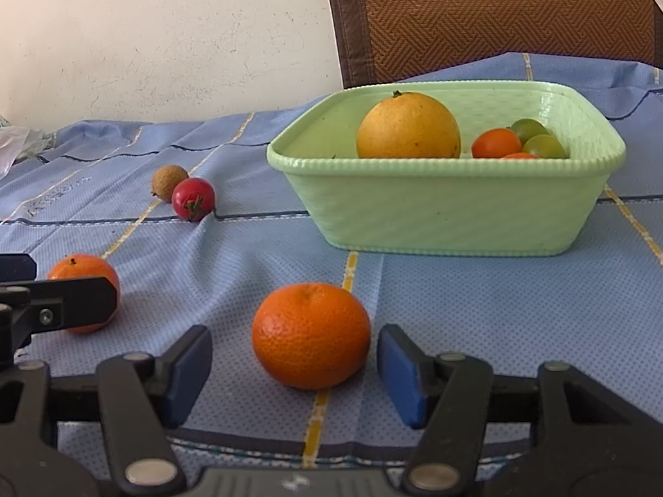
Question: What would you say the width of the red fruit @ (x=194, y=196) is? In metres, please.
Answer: 0.027 metres

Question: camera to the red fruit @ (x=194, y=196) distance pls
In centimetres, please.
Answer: Around 29.2 centimetres.

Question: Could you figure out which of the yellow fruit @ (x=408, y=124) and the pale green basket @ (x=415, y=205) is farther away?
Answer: the yellow fruit

